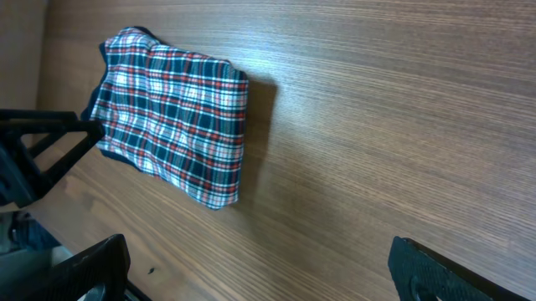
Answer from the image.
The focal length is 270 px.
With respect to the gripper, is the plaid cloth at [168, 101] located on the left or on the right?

left

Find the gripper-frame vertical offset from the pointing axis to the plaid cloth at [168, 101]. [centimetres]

down 4.1

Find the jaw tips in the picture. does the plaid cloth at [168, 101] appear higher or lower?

higher

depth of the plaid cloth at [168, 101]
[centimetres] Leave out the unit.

44.2

